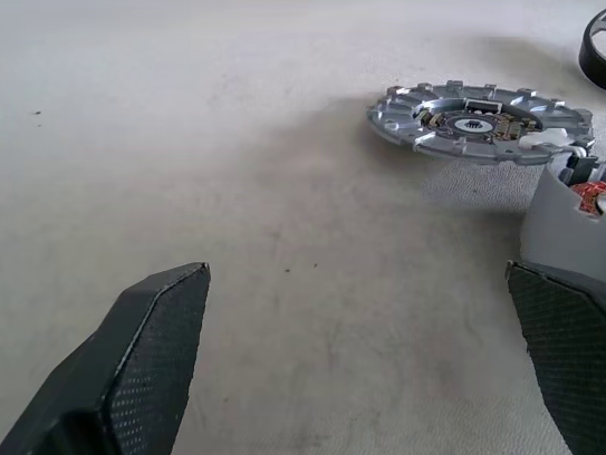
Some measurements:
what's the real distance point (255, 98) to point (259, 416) about 17.0 cm
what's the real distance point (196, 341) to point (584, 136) about 15.7 cm
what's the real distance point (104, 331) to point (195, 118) about 17.2 cm
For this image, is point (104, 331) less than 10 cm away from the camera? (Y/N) Y
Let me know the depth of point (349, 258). about 14.8 cm
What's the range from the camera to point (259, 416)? about 10.8 cm
